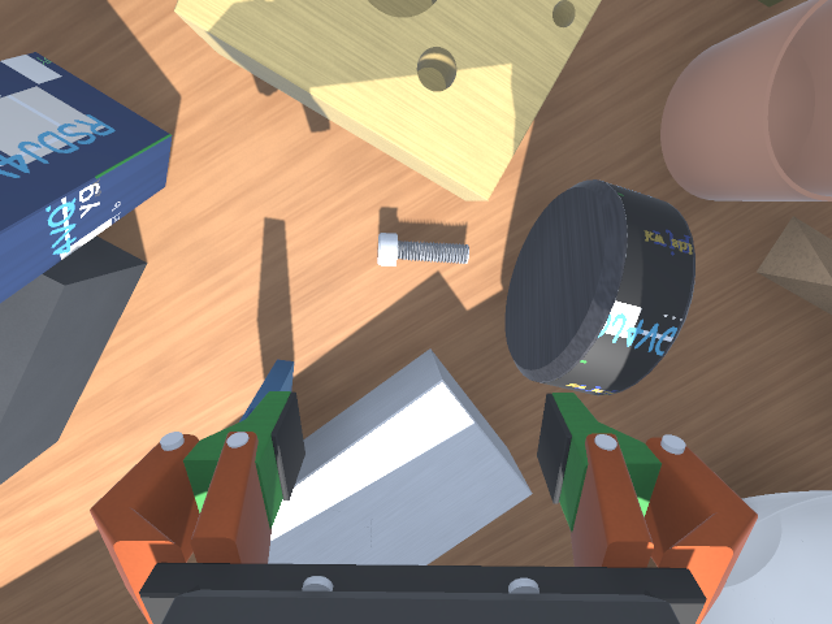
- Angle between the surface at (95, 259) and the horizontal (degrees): 90°
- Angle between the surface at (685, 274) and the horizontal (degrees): 22°
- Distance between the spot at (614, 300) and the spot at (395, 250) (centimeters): 9.6 cm
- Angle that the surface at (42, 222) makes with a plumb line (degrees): 0°
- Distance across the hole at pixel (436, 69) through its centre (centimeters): 1.5 cm
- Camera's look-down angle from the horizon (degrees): 74°
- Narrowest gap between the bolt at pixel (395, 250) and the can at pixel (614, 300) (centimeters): 2.6 cm
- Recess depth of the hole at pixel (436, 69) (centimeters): 2.3 cm
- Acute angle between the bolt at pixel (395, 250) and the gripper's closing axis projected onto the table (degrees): 4°
